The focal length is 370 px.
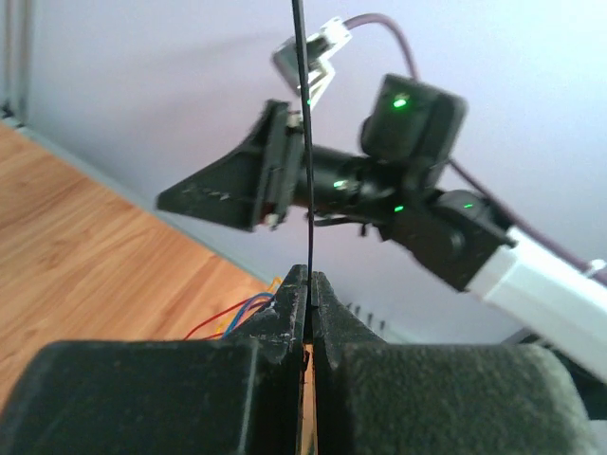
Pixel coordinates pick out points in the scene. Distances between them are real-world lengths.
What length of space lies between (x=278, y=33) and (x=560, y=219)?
1.582 feet

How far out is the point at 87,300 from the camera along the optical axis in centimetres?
48.4

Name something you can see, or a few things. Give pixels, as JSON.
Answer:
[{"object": "zip tie", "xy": [307, 142]}]

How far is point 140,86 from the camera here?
60.1 centimetres

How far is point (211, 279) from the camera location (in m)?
0.610

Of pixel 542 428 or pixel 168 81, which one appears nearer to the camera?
pixel 542 428

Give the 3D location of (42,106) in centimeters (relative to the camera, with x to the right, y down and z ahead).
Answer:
(-48.9, -22.8, 66.9)

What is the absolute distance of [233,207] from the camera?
292 mm

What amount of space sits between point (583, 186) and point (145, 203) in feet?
2.283

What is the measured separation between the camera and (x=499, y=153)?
1.654ft

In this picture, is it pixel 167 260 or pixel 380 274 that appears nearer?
pixel 167 260

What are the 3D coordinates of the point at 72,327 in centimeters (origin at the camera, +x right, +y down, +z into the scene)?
(-29.3, 12.0, 45.3)

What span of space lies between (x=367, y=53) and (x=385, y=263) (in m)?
0.353

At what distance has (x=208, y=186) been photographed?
0.944 ft

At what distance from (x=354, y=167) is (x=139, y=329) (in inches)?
14.75

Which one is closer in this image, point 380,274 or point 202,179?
point 202,179

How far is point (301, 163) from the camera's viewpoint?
0.290 meters

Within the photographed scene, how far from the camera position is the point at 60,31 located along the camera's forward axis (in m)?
0.586
